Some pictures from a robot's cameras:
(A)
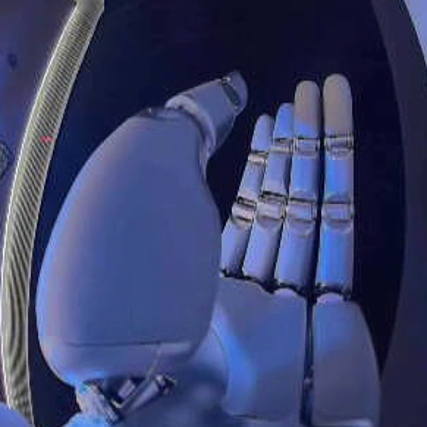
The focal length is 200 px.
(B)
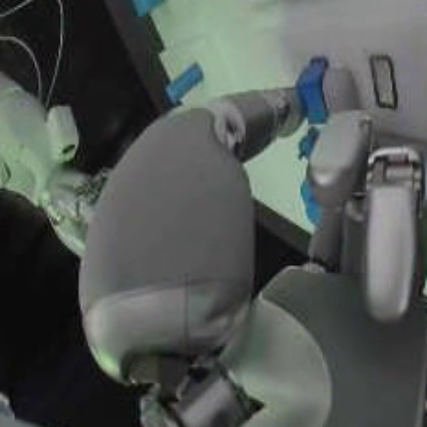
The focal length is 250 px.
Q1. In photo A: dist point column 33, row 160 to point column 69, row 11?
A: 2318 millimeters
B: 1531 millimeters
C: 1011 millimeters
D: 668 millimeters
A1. C: 1011 millimeters

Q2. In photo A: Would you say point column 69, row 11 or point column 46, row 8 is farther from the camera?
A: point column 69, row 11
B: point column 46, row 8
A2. A: point column 69, row 11

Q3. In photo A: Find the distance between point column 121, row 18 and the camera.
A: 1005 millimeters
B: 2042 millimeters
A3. A: 1005 millimeters

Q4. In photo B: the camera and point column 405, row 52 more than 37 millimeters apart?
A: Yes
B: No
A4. A: Yes

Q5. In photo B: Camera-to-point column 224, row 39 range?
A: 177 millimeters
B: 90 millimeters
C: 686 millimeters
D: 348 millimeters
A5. A: 177 millimeters

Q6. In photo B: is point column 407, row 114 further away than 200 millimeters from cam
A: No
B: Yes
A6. A: No

